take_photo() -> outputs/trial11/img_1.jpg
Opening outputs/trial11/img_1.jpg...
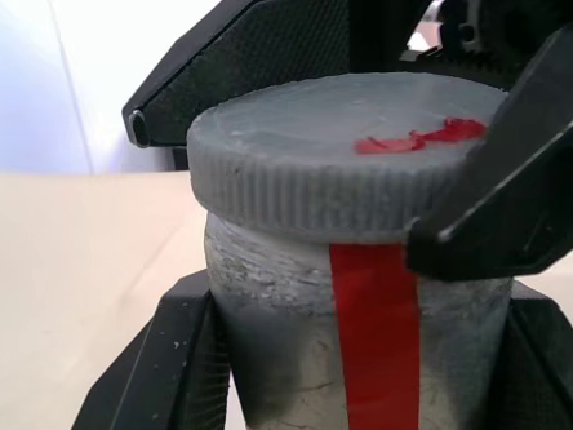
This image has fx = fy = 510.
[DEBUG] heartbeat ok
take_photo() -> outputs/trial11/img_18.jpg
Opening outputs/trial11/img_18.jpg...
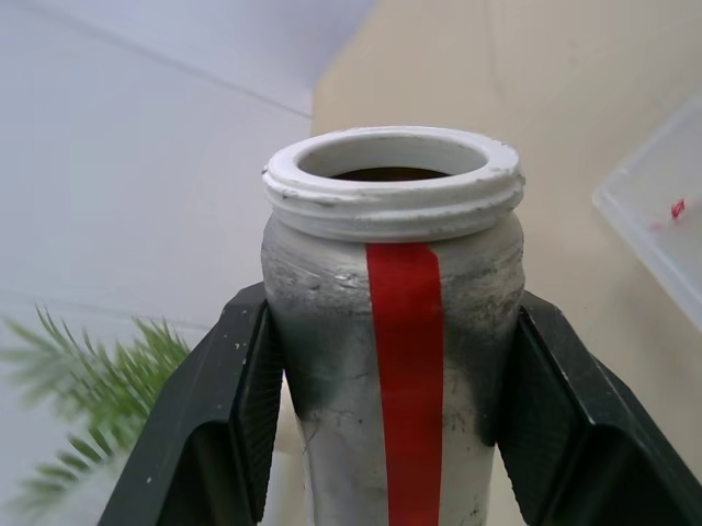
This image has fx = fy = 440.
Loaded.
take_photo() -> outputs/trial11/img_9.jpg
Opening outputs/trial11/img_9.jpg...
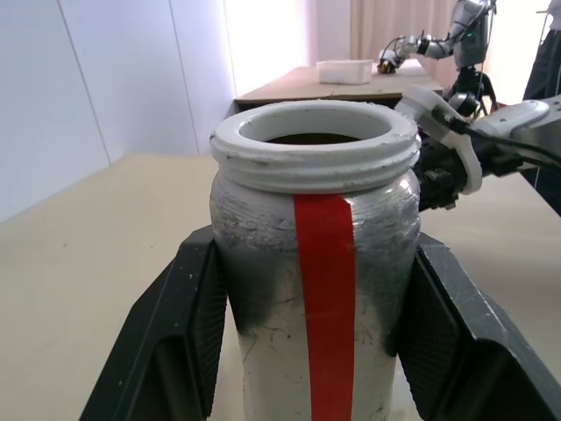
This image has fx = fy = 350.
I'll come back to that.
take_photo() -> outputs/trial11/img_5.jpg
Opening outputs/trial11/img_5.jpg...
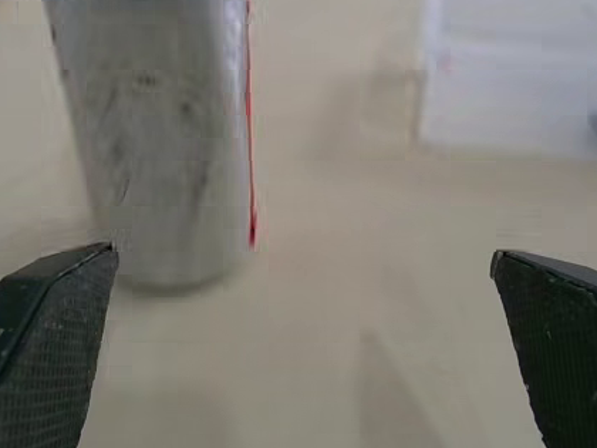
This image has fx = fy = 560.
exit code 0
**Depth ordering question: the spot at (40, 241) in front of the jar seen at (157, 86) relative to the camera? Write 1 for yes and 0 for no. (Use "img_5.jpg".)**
0

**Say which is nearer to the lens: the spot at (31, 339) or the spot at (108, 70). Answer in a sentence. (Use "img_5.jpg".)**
Comparing the spot at (31, 339) with the spot at (108, 70), the nearer to the camera is the spot at (31, 339).

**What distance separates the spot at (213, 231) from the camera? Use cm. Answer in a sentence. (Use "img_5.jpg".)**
The range from the camera to the spot at (213, 231) is 17.4 cm.

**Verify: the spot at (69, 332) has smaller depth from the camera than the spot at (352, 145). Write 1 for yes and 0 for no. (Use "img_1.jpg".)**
0

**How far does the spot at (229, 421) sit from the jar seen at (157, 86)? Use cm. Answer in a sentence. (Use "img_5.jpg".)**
The real-world distance between the jar seen at (157, 86) and the spot at (229, 421) is approximately 8.7 cm.

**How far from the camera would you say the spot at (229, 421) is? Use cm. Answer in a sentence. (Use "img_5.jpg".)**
From the lens, the spot at (229, 421) is about 14.0 cm away.

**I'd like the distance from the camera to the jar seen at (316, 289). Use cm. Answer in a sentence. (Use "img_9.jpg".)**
As far as I can tell, the jar seen at (316, 289) is 6.4 cm from the camera.

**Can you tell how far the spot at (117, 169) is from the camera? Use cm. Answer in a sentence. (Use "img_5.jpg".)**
Looking through the camera, the spot at (117, 169) is about 15.6 cm away.

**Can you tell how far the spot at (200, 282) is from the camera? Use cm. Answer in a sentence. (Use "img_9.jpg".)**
The camera's distance to the spot at (200, 282) comes out to 6.7 cm.

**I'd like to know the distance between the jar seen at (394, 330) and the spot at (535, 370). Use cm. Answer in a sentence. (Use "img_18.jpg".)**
A string stretched from the jar seen at (394, 330) to the spot at (535, 370) would measure 2.5 cm.

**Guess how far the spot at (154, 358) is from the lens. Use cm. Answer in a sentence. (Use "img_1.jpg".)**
Measured from the camera, the spot at (154, 358) is 6.6 cm away.

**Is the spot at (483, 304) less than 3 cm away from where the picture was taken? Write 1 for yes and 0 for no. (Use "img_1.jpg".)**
0

